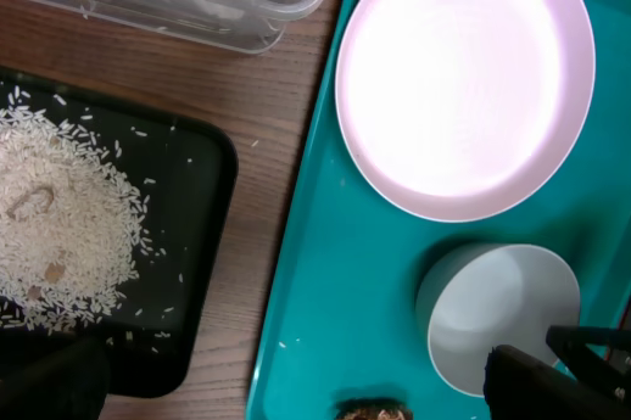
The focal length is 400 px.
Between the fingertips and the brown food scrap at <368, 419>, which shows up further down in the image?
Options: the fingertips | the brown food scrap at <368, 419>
the brown food scrap at <368, 419>
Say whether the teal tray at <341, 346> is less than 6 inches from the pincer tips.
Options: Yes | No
No
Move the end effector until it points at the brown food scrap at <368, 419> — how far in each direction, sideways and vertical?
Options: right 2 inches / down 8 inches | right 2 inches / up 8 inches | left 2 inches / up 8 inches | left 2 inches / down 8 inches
right 2 inches / down 8 inches
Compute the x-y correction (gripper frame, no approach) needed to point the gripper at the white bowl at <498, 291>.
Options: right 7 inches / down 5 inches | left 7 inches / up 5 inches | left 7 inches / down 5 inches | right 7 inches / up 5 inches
right 7 inches / down 5 inches
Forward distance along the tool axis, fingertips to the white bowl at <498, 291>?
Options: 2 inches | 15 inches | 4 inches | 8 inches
8 inches
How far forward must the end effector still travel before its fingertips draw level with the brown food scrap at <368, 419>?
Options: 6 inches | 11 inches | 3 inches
6 inches
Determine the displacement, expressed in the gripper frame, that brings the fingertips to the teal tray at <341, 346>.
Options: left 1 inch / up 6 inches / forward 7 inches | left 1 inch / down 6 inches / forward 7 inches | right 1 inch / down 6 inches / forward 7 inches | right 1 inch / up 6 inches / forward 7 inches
right 1 inch / down 6 inches / forward 7 inches
